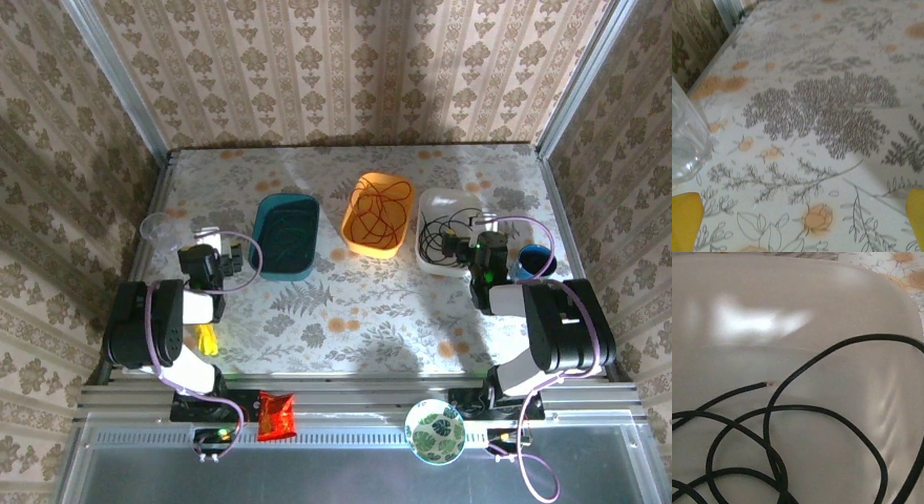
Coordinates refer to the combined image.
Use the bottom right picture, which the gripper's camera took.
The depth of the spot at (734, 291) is 21 centimetres.
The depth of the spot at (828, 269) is 19 centimetres.
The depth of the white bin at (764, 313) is 22 centimetres.
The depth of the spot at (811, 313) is 21 centimetres.
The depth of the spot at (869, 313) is 18 centimetres.
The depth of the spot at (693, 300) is 21 centimetres.
